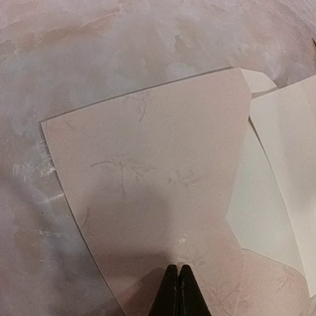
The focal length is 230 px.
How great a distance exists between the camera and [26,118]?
92 mm

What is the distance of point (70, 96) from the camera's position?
3.95 inches

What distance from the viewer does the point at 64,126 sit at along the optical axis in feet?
0.318

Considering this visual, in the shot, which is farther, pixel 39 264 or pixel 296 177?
pixel 296 177

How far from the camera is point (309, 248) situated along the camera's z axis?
12.3 centimetres

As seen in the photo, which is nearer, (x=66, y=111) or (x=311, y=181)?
(x=66, y=111)

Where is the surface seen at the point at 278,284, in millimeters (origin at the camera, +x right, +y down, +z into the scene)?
(71, 76, 111)

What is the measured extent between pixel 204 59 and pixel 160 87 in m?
0.037

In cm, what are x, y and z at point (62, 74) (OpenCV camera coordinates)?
(-4.7, -4.0, 10.1)

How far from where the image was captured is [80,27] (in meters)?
0.108

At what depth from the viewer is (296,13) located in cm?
18.3

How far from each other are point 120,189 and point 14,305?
0.074 metres

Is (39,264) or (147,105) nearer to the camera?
(39,264)

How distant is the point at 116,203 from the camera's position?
9.7 cm

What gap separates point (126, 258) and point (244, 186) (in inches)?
2.75

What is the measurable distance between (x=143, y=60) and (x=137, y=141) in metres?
0.045

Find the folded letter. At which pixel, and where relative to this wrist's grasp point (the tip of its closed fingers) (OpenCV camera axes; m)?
(293,197), offset (0.075, -0.026, 0.032)

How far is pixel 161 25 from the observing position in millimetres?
123
